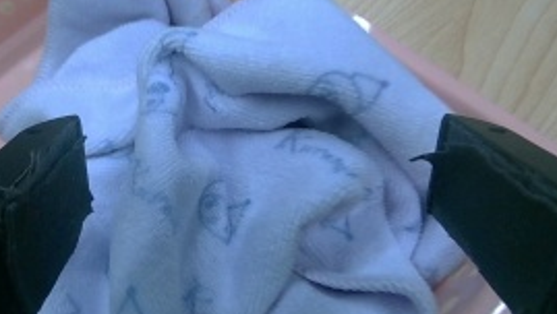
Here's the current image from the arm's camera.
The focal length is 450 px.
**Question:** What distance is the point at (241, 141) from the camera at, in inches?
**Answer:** 5.7 inches

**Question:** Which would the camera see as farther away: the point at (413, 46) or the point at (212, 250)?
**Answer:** the point at (413, 46)

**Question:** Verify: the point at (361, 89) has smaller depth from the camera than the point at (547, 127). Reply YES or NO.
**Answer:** YES

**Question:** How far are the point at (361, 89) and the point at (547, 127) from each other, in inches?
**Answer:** 5.6 inches

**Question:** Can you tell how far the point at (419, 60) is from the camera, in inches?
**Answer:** 6.0 inches

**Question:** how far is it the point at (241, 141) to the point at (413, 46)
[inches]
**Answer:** 5.8 inches

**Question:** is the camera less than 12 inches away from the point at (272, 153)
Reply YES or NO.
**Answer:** YES

